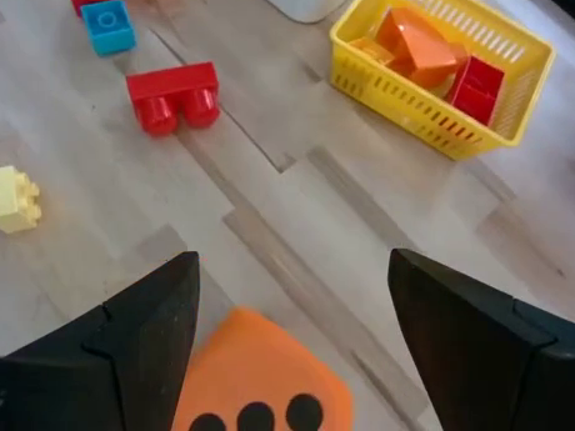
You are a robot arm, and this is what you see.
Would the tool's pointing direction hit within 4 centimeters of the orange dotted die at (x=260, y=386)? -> No.
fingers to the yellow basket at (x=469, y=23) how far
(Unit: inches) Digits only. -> 12.7
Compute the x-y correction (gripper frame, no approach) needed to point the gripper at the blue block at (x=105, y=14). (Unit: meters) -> left by 0.133, up by 0.082
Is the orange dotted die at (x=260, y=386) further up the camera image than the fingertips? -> No.
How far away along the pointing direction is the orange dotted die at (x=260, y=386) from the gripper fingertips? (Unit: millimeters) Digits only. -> 46
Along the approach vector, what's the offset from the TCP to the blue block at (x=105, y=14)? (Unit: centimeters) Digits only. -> 24.7
